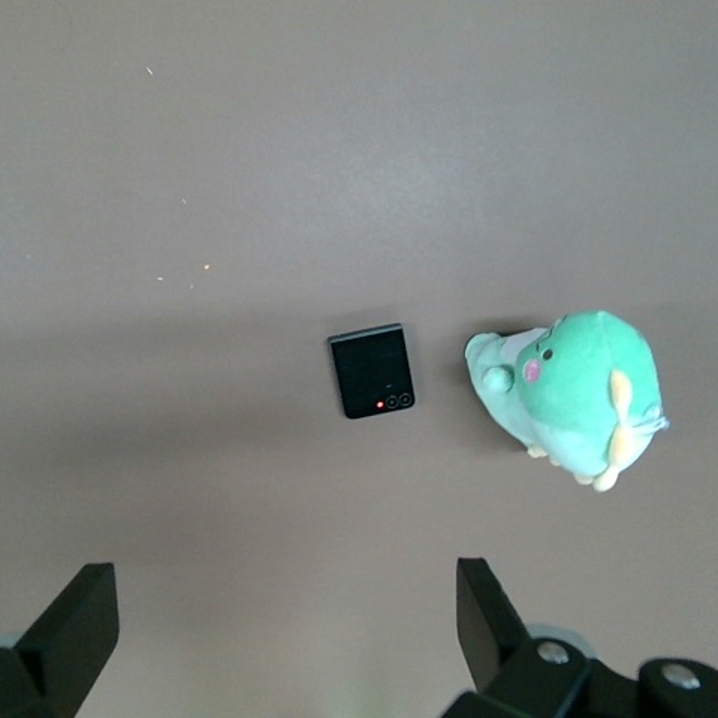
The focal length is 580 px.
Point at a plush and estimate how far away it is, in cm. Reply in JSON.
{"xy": [572, 388], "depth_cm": 39.4}
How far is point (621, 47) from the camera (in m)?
0.510
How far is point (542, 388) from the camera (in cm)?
40.9
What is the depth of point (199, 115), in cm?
51.8
